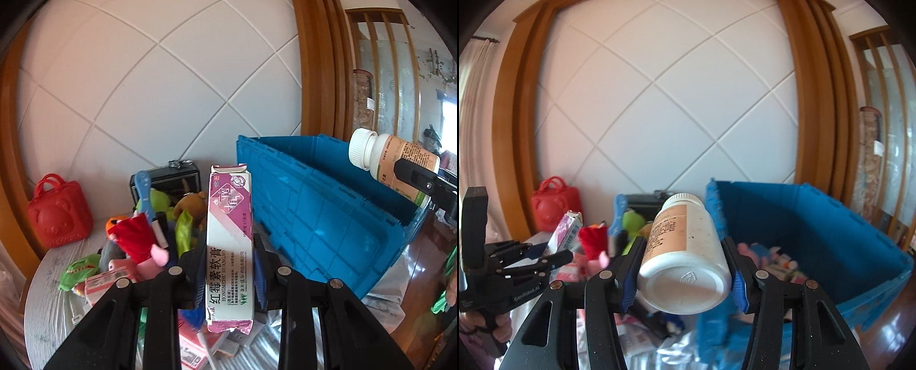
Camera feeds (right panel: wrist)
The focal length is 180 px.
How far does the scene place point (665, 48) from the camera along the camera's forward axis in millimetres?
630

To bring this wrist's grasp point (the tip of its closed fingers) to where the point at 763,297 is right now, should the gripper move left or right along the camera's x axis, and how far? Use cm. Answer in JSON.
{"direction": "right", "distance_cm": 3.1}

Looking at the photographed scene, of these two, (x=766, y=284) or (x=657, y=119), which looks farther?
(x=657, y=119)

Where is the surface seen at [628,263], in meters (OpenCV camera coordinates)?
(-0.029, 0.036, 0.083)

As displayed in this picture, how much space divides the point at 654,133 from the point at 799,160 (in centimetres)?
71.4

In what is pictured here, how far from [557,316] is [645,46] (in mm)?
980

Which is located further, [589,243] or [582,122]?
[582,122]

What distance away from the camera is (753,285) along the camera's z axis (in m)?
0.068

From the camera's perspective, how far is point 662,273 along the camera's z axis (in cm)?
7.9

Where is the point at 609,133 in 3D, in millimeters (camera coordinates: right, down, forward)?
(-358, -294, 757)

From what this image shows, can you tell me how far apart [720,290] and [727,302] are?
0.363 ft

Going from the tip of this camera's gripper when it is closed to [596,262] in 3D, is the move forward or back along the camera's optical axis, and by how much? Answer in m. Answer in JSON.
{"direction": "forward", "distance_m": 0.307}

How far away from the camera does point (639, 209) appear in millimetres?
729

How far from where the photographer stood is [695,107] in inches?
28.80

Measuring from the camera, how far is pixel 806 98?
601mm

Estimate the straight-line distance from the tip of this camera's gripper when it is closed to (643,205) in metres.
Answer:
0.622

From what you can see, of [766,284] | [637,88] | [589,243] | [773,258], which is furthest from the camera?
[637,88]

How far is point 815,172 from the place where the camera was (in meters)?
0.717

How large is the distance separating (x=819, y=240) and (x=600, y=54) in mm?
1239

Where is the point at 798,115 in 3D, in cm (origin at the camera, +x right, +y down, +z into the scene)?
(56.6, -39.7, 67.5)

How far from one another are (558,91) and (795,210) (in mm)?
1302

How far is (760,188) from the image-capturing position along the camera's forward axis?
0.606 m

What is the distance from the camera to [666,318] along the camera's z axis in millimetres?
346

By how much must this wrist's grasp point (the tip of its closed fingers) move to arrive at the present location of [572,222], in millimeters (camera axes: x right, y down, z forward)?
(-140, -2, 57)

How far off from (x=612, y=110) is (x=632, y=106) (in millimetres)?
105

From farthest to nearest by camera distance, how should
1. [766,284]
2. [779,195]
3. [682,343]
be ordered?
[779,195] > [682,343] > [766,284]

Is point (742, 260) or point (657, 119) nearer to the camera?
point (742, 260)
